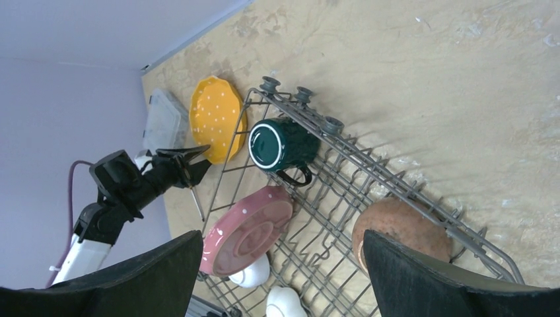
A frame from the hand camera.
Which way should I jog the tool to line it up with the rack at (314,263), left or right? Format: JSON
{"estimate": "right"}
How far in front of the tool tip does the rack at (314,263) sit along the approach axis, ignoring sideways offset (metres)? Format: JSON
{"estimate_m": 0.187}
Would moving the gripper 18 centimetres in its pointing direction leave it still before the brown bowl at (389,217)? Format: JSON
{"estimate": false}
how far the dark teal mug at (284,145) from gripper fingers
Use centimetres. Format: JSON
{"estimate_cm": 28.1}
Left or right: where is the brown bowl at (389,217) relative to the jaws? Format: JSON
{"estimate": "right"}
